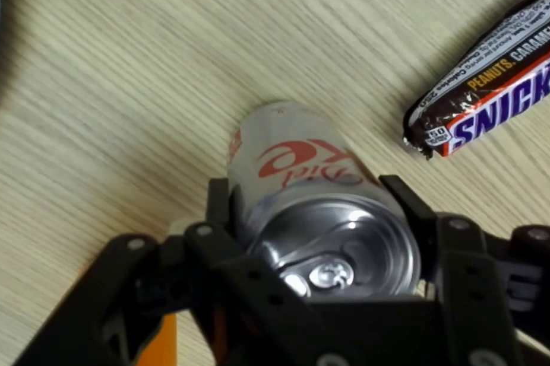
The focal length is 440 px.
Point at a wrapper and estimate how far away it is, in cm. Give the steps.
Location: (511, 76)
Endpoints: (489, 30), (543, 98)
Size in the image = √((543 - 489)² + (98 - 30)²) = 87 px
Real size ≈ 3.8 cm
Depth = focal length × real size / size in the image = 440 × 3.8 / 87 = 19.2 cm
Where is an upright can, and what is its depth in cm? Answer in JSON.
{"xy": [292, 153], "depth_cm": 15.1}
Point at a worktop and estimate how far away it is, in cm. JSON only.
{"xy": [107, 64], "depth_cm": 21.1}
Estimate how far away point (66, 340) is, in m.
0.085
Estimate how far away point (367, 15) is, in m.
0.202
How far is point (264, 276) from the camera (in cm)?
9.7
